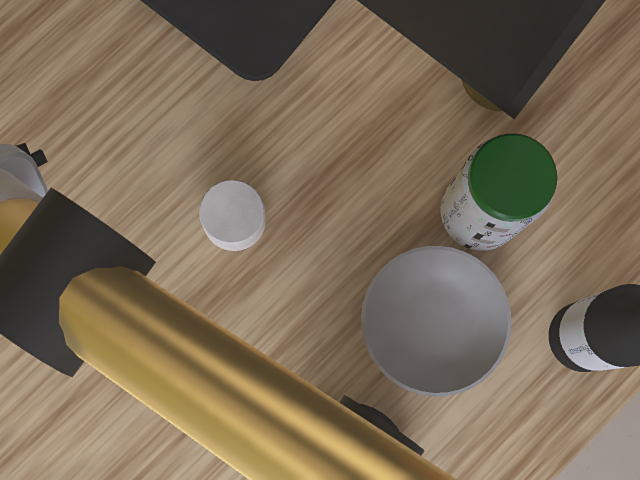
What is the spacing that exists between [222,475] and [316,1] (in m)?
0.42

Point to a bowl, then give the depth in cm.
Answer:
(436, 321), 93.4 cm

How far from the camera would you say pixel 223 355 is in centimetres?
54.8

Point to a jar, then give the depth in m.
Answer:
[499, 191], 0.803 m

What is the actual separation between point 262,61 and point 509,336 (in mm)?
317

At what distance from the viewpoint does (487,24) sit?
72.9cm

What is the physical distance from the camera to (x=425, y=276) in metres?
0.94

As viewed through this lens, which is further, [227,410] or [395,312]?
[395,312]

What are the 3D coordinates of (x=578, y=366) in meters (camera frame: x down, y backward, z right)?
(0.104, -0.900, 0.212)

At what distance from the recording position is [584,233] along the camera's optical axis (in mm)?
953

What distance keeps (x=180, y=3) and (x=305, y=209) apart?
0.697 feet

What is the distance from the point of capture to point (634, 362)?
31.19 inches

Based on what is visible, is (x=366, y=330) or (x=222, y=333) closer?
(x=222, y=333)

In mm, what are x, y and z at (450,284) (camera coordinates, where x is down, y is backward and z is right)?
(38, -937, 111)

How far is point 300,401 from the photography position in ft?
1.74

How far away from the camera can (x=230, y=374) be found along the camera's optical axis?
21.28 inches

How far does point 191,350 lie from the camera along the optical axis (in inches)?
21.68

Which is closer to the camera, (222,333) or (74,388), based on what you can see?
(222,333)

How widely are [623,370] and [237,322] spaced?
0.33 meters
